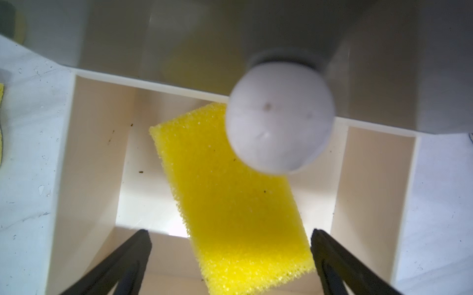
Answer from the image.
wrist view, how much up or down to line the jaws with the sponge at 237,206?

Up by 0.012m

Sideways distance, fingertips to the sponge at 237,206?

Right by 0.003m

What's the depth of the sponge at 237,206 in this frame?

Roughly 0.100m

